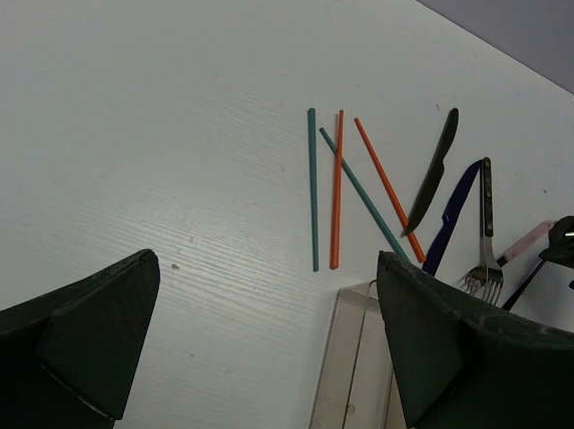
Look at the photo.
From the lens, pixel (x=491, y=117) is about 572 millimetres away.
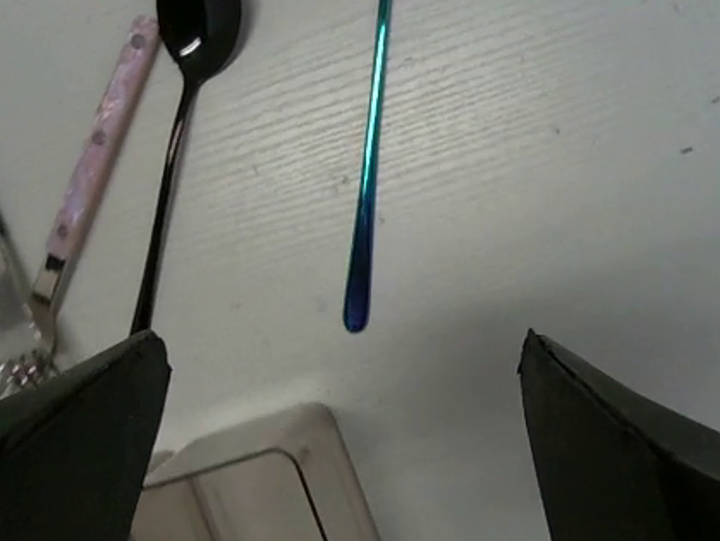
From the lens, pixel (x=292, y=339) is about 305 millimetres away.
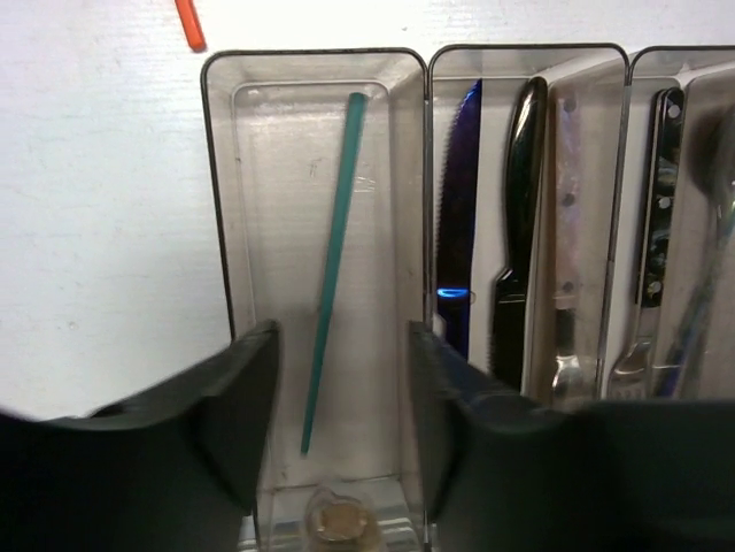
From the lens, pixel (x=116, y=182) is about 210 millimetres away.
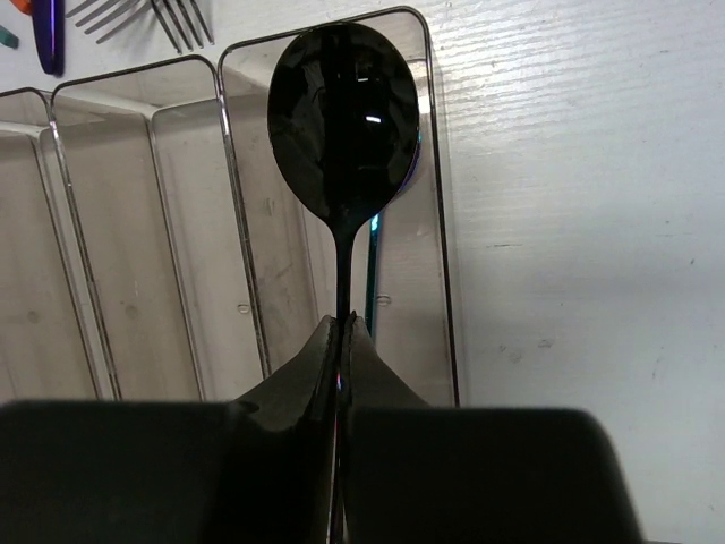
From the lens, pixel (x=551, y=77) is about 188 millimetres away.
